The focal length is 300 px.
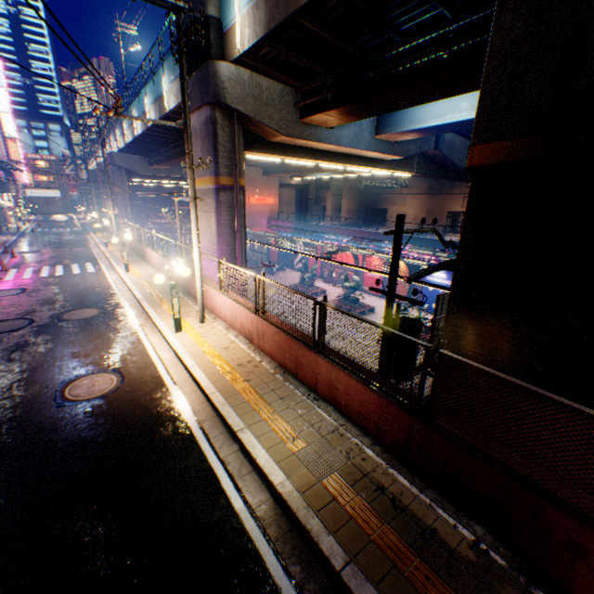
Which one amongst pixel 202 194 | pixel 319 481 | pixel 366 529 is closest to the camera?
pixel 366 529

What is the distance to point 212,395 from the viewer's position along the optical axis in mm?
6602

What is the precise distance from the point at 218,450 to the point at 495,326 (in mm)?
5326

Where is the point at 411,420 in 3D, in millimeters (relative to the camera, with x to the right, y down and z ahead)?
(1817, 1964, 4707)

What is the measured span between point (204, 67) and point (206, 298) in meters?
9.21

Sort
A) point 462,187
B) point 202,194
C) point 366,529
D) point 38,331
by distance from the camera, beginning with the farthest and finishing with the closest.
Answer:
point 462,187 → point 202,194 → point 38,331 → point 366,529

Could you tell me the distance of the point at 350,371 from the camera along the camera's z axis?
563 centimetres

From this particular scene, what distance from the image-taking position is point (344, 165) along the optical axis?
18.6m

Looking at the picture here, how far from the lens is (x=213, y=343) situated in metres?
8.98

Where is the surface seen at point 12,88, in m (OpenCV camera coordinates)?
(-76.57, -56.08, 79.94)

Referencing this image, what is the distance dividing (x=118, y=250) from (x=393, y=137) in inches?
872

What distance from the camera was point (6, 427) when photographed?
19.2 feet

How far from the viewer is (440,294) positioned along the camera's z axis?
16.4 metres

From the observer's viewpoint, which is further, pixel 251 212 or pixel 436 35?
pixel 251 212

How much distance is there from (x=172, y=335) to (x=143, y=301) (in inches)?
161

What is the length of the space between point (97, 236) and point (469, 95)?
35278mm

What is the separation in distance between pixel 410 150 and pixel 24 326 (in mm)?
21968

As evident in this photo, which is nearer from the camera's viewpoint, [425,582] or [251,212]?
[425,582]

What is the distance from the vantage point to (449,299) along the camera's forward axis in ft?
18.6

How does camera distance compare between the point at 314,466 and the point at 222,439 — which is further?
the point at 222,439

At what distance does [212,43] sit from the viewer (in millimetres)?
11711

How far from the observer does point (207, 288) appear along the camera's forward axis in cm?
1134

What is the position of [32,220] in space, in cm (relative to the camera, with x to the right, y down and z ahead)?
(-4475, -1293, 5016)
